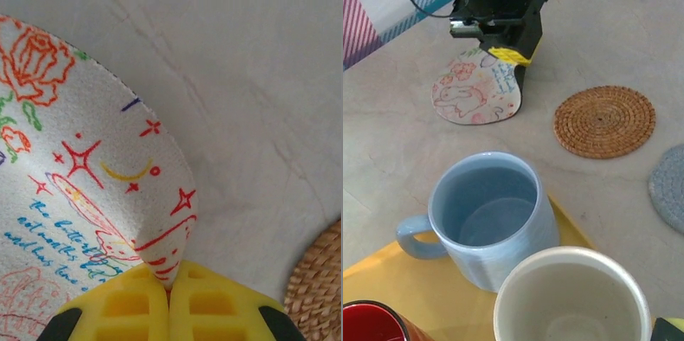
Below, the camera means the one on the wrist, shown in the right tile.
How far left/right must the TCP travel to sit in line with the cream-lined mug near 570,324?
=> 7.0cm to the right
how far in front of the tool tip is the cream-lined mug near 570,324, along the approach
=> 13.4cm
